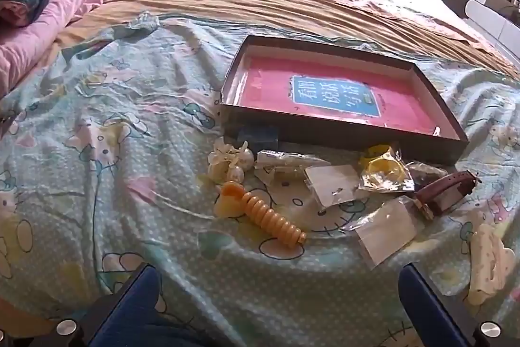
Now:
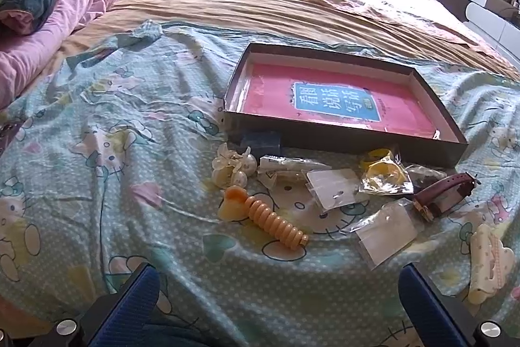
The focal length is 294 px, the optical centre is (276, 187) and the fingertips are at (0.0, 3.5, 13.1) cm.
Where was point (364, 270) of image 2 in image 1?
[364, 270]
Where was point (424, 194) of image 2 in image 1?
[424, 192]
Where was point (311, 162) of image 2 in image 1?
[310, 157]
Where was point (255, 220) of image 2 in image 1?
[251, 216]
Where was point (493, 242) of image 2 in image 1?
[494, 242]
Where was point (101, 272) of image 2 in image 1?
[93, 270]
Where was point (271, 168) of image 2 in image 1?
[269, 163]
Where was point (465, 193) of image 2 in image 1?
[466, 192]
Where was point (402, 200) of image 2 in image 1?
[403, 197]
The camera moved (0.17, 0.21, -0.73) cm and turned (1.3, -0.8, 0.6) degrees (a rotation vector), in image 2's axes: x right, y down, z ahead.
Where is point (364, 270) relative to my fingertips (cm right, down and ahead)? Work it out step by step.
Same point in image 1: (364, 270)
Lens distortion: small
With the camera's turn undone = (364, 270) rotated by (-1.3, 0.8, -0.6) degrees = (370, 277)
Parallax in y = 277 − 270 = 7 px, too small to triangulate
Estimated depth ≈ 22.5 cm
Right of the camera ≈ 7.2 cm
Down from the camera ≈ 6.8 cm
Offset = (right, down, depth) − fingertips = (7.2, 6.8, 22.5) − (0.0, 3.5, 13.1) = (7.2, 3.3, 9.4) cm
Is that point where the fingertips would close? no
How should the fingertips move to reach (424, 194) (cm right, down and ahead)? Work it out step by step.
Same point in image 1: (424, 192)
Lens distortion: too large to triangulate
Estimated depth ≈ 26.2 cm
Right of the camera ≈ 14.5 cm
Down from the camera ≈ 0.7 cm
Offset = (right, down, depth) − fingertips = (14.5, 0.7, 26.2) − (0.0, 3.5, 13.1) = (14.5, -2.8, 13.1) cm
Is that point where the fingertips would close? no
